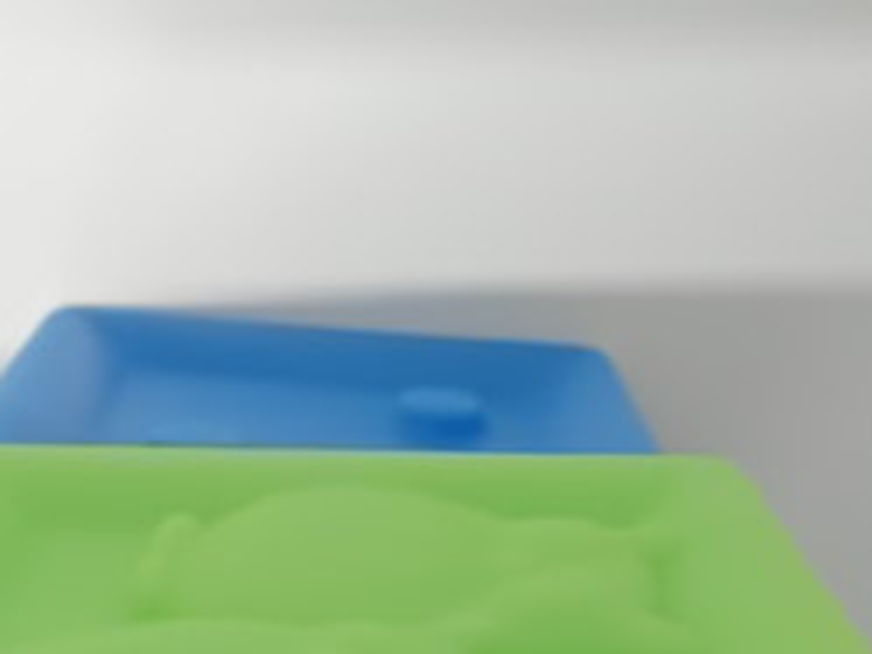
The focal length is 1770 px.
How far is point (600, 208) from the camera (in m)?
0.165
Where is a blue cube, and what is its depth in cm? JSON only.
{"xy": [103, 379], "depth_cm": 15.1}
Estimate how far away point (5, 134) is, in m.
0.163
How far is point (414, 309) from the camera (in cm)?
16.8
